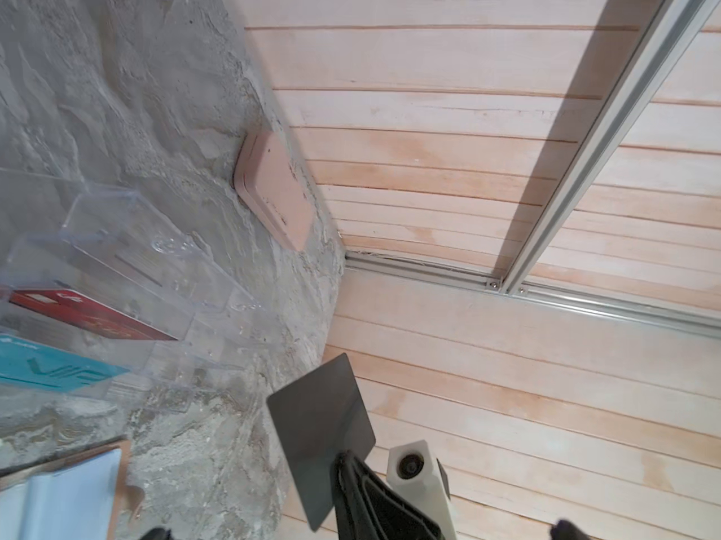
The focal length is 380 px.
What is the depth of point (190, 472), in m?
0.43
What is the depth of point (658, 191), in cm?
50.1
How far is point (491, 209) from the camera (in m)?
0.63
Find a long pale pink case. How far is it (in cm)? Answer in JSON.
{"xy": [270, 191], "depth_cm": 42.1}
